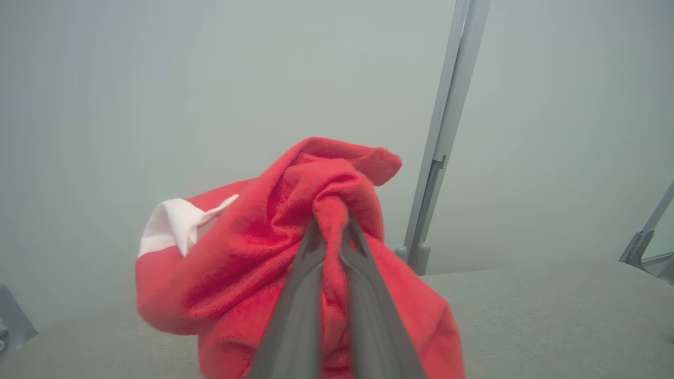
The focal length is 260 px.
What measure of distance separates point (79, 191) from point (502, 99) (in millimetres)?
900

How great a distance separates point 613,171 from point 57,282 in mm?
1376

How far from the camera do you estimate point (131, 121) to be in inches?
16.70

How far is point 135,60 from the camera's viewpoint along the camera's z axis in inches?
15.37

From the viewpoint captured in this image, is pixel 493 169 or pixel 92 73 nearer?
pixel 92 73

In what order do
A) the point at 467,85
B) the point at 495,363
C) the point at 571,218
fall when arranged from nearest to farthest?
1. the point at 495,363
2. the point at 467,85
3. the point at 571,218

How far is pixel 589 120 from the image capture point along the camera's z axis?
2.099 feet

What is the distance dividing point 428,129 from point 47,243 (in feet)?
2.664

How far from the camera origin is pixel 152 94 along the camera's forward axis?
417 millimetres

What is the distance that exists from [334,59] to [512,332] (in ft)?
1.709

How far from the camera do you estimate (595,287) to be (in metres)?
0.460

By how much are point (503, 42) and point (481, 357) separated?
2.033ft

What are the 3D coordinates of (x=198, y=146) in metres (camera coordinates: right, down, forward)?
(-0.255, -0.102, 0.472)

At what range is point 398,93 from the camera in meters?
0.539

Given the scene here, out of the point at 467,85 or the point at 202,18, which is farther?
the point at 467,85

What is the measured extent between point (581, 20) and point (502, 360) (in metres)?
0.745

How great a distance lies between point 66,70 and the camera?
1.208 feet

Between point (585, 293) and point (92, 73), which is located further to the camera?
point (585, 293)

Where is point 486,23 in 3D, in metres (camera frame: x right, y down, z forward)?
(0.309, -0.372, 0.521)

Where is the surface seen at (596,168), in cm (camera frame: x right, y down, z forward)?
(71.5, -9.3, 68.6)

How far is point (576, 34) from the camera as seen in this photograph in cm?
58.1

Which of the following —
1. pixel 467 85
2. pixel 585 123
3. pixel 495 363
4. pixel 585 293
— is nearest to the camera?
pixel 495 363

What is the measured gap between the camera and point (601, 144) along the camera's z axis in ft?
2.160
